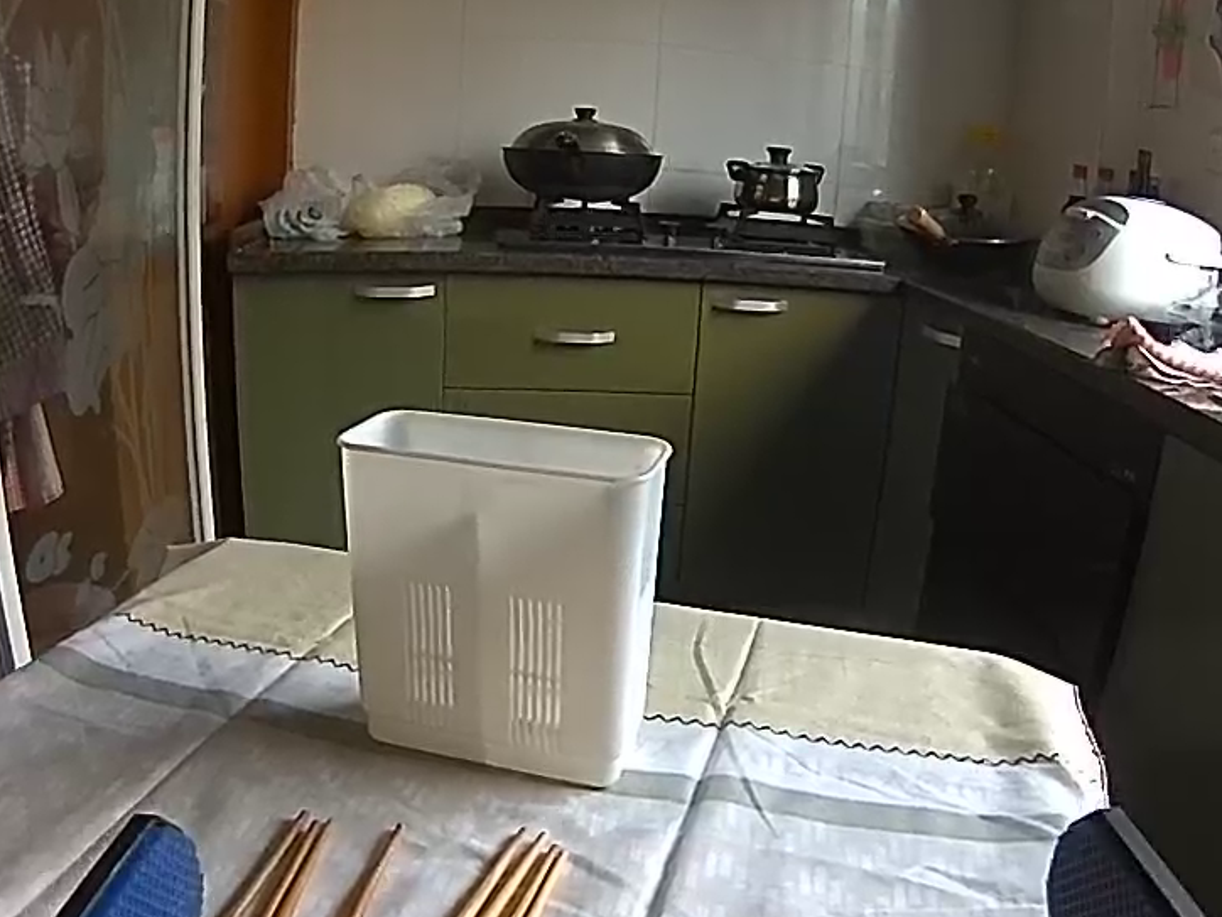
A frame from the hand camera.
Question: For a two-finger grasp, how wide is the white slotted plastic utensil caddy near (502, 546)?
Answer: Just about 0.141 m.

